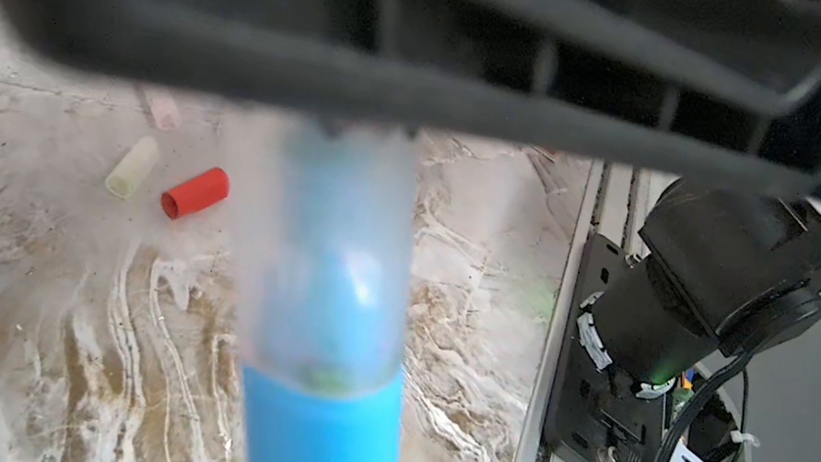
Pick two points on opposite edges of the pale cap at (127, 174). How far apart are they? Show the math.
Actual size ≈ 4.2 cm
Endpoints: (111, 194), (156, 141)
Size in pixels = sqrt((156 - 111)^2 + (194 - 141)^2) = 70 px
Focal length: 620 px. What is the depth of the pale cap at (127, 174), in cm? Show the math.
Depth = focal length * actual size / size in pixels = 620 * 4.2 / 70 = 37.2 cm
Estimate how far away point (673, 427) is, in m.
0.381
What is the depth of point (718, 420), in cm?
41.0
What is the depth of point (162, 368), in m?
0.288
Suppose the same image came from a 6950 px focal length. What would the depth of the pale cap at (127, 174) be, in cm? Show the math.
Depth = focal length * actual size / size in pixels = 6950 * 4.2 / 70 = 417.0 cm
